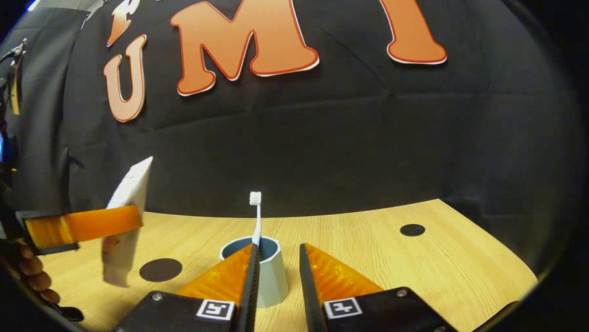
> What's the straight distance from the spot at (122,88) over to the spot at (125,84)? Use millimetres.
23 mm.
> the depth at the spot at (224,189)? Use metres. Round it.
0.50 m.
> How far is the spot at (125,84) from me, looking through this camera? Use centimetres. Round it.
45 cm.
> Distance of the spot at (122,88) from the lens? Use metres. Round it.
0.46 m.
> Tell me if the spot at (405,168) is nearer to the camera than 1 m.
Yes.
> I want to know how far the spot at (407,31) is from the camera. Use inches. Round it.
12 in.
